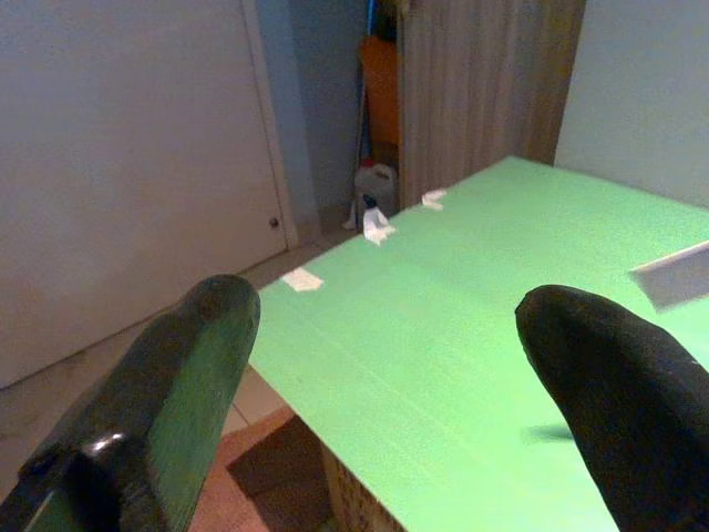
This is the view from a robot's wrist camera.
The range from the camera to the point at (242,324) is 9.2 cm.
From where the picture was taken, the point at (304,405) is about 40.3 cm away.
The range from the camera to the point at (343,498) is 65.8 cm.
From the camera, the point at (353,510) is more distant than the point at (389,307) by 16.0 cm.
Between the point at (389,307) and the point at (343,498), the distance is 33.7 cm.
